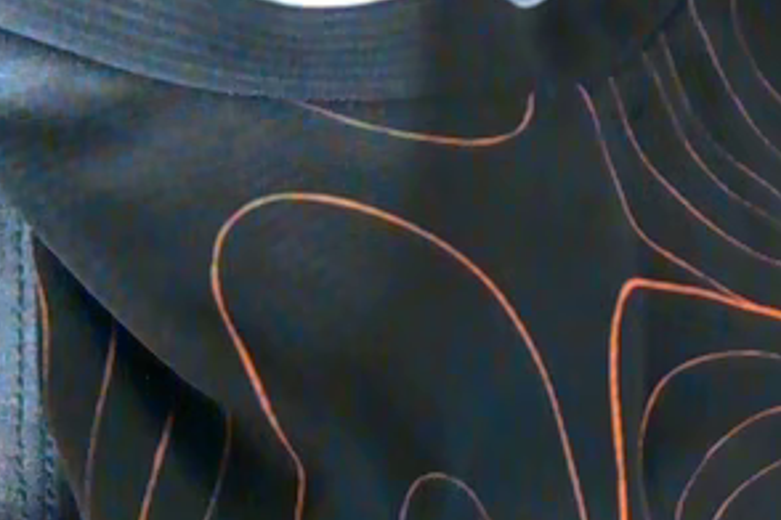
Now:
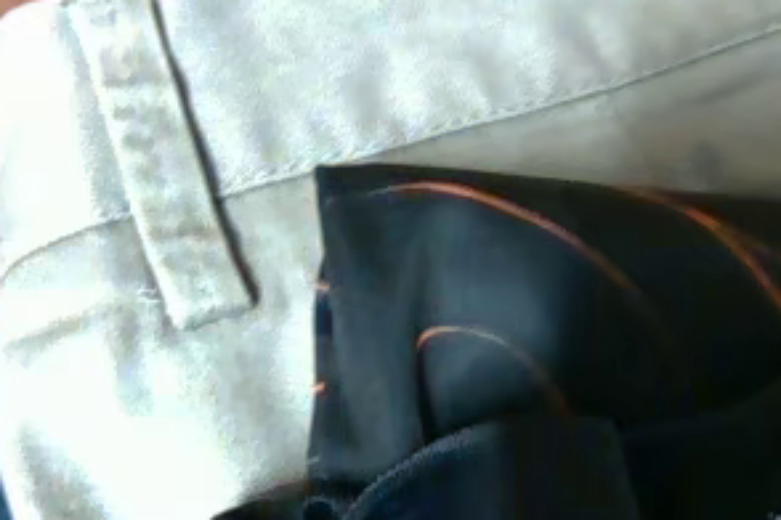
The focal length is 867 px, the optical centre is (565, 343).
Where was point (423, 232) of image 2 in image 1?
out of view
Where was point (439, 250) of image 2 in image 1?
out of view
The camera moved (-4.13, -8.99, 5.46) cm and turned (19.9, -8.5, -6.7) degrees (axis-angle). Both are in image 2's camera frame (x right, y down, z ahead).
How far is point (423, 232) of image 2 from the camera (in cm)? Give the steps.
Same point in image 1: out of view, so can't triangulate
Depth by eye: about 12.5 cm
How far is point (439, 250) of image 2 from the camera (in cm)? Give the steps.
Same point in image 1: out of view, so can't triangulate
Depth by eye: about 12.3 cm
